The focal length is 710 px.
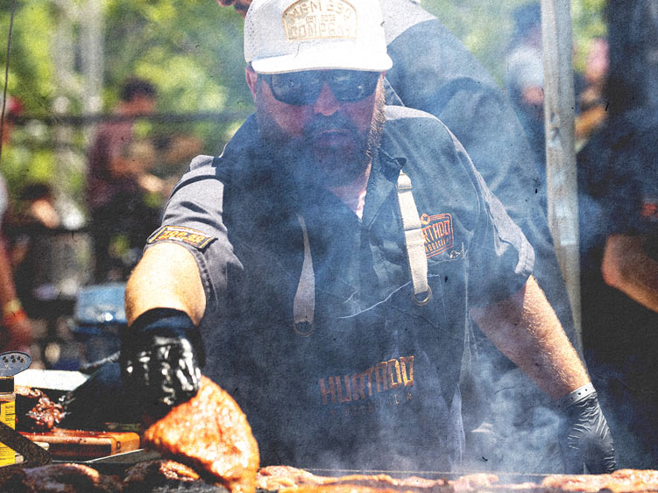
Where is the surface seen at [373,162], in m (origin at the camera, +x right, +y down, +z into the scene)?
(0.18, -0.34, 2.86)

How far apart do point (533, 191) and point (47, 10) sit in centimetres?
1385

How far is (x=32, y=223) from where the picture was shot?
596 centimetres

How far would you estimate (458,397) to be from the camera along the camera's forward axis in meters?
3.10

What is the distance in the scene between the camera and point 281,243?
9.05ft

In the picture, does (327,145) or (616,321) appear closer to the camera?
(327,145)

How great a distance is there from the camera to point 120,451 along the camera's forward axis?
2.75m

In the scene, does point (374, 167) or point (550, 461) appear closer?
point (374, 167)

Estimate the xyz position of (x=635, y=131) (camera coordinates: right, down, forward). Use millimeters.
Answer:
(1599, -599, 3721)

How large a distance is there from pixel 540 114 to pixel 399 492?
103 inches

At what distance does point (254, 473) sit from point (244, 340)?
0.90m

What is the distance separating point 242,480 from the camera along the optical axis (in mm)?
1940

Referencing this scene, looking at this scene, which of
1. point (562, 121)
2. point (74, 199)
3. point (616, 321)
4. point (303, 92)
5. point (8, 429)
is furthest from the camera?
point (74, 199)

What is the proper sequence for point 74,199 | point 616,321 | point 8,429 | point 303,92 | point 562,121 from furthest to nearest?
point 74,199
point 616,321
point 562,121
point 303,92
point 8,429

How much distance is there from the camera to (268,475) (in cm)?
223

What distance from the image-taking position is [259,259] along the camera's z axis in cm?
275

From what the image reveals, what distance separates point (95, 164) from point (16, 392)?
8.92ft

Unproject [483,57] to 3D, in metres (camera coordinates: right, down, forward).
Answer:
(1.04, -1.27, 4.79)

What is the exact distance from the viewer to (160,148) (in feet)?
21.6

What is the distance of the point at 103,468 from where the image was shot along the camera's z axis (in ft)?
7.35

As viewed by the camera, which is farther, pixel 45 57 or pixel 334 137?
pixel 45 57

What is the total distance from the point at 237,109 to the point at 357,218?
2.49m

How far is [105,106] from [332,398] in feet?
47.0
